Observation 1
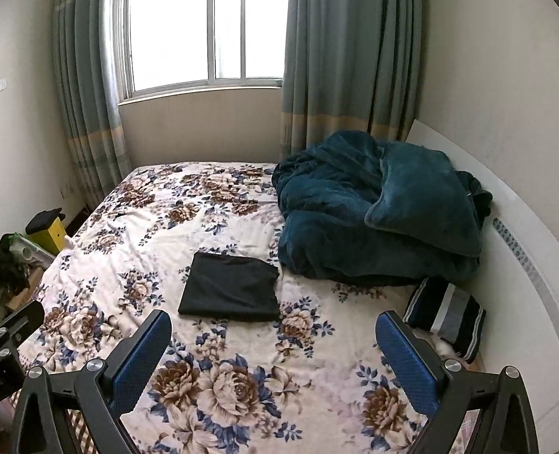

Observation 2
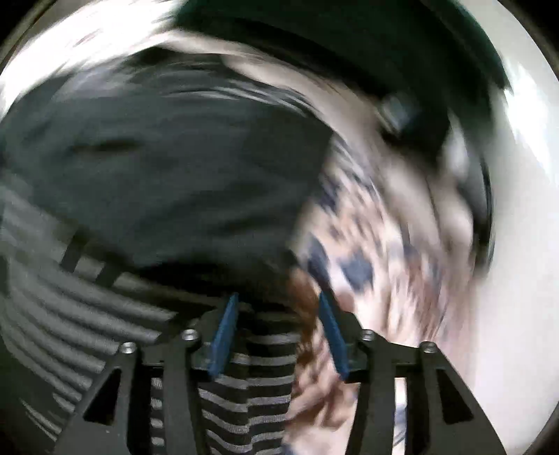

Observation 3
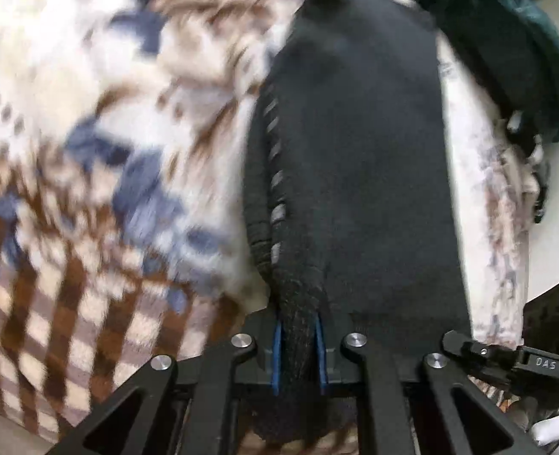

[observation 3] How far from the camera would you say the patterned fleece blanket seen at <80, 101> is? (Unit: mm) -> Around 122 mm.
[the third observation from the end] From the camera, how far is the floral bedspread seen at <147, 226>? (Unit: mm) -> Around 1066 mm.
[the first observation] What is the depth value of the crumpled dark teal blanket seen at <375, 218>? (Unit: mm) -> Around 738 mm.
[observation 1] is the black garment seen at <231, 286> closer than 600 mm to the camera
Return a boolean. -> False
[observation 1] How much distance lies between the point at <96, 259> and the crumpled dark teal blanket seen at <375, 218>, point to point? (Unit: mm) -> Around 1122 mm.
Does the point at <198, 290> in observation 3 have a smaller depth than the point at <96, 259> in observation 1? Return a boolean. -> True
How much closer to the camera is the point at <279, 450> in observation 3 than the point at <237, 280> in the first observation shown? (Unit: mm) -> 682 mm.
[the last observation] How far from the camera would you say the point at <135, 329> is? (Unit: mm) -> Around 125 mm.
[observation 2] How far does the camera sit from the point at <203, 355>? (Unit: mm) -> Around 62 mm.
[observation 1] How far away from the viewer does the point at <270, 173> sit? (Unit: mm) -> Around 1470 mm.
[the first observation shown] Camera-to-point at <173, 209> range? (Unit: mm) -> Around 1175 mm.
